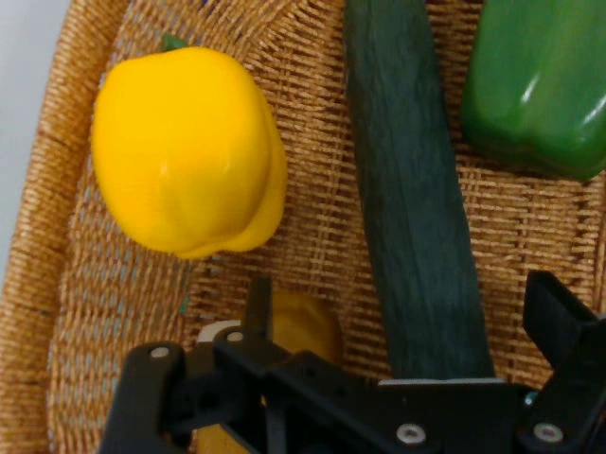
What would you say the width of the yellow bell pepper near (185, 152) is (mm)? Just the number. 73
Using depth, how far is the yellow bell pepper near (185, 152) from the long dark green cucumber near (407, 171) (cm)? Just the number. 8.1
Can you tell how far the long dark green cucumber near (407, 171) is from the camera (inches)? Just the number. 8.3
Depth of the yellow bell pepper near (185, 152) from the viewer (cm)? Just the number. 20.5
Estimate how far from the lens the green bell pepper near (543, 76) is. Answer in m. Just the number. 0.188
